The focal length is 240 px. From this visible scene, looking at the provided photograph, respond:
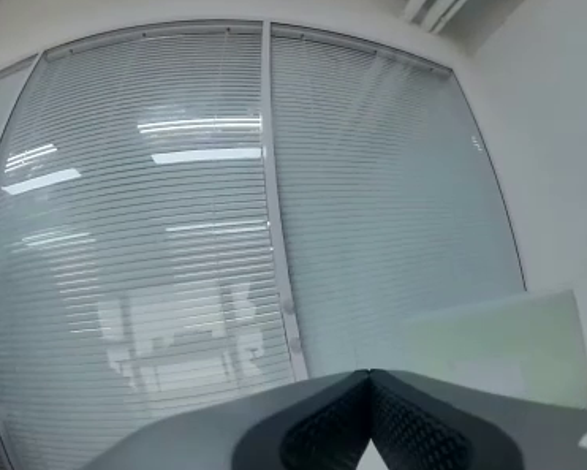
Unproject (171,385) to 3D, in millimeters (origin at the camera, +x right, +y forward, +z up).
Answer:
(-326, 540, -355)

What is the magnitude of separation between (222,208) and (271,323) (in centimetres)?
33.5

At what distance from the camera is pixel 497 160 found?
0.973 metres

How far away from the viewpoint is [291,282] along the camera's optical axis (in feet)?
2.155

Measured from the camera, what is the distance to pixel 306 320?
630 millimetres

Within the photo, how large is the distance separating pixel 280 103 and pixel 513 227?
1219 mm

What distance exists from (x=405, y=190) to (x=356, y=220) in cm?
24.5

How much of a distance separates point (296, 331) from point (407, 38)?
1658 mm

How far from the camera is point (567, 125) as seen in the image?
2.054ft

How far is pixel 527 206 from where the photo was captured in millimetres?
835

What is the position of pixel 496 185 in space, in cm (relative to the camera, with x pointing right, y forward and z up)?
(98.6, 90.4, 28.1)

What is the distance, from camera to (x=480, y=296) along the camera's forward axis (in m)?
0.714

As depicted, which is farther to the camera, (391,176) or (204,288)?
(391,176)

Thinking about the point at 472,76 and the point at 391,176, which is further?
the point at 472,76

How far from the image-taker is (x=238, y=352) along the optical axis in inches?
23.13

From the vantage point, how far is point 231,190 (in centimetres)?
70.1

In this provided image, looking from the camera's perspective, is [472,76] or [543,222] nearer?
[543,222]
